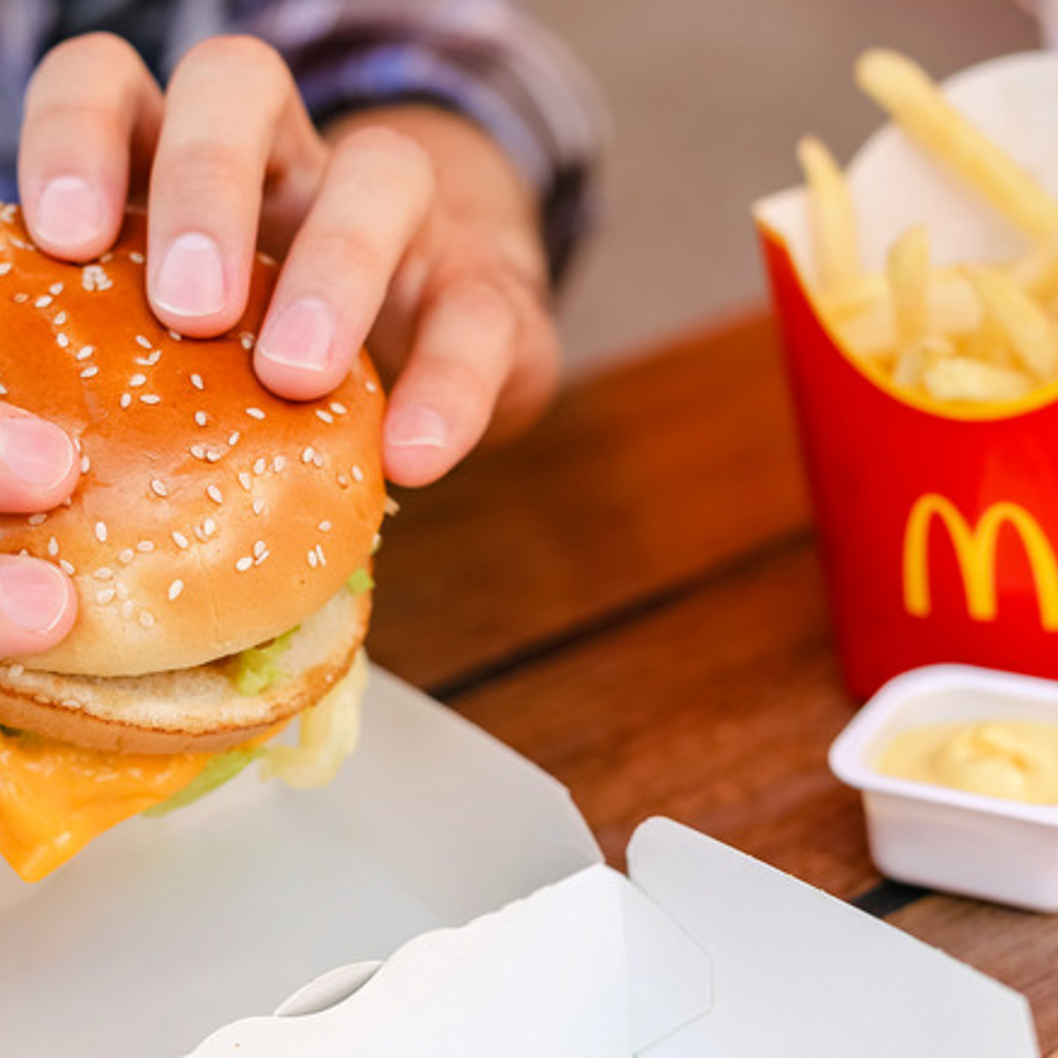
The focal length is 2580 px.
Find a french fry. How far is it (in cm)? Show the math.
Position in the image: (957, 141)
Edge pixels: (861, 56), (1056, 233)
Size in pixels = √((1056 − 861)² + (233 − 56)²) = 263 px
True size ≈ 5.4 cm
Depth = focal length × true size ÷ size in pixels = 2580 × 5.4 ÷ 263 = 53.0 cm
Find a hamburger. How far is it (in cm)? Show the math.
Position in the image: (138, 544)
Edge pixels: (13, 206), (177, 805)
Size in pixels = √((177 − 13)² + (805 − 206)²) = 621 px
True size ≈ 10.8 cm
Depth = focal length × true size ÷ size in pixels = 2580 × 10.8 ÷ 621 = 44.9 cm
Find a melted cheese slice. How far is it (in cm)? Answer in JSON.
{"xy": [59, 795], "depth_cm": 45.9}
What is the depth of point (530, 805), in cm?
47.9
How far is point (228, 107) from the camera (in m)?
0.48
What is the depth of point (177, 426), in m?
0.44
